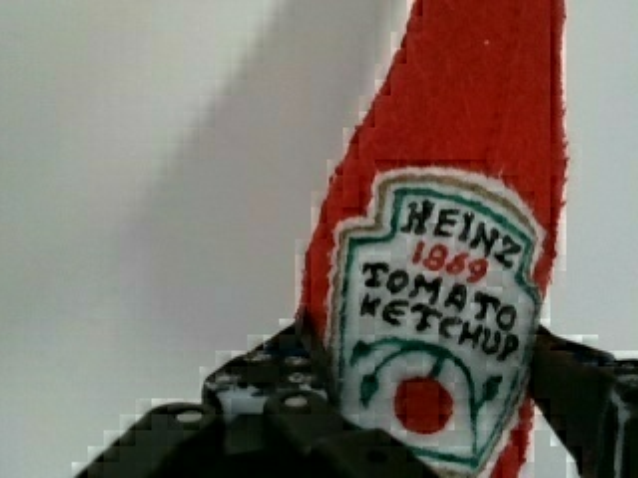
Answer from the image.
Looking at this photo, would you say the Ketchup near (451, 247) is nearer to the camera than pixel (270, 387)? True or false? false
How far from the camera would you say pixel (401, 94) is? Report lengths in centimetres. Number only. 14.5
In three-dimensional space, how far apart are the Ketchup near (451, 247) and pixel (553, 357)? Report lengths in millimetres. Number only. 35
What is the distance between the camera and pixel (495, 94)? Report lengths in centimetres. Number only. 14.4
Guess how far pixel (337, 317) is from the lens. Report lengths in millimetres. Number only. 147
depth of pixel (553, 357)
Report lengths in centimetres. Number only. 14.5
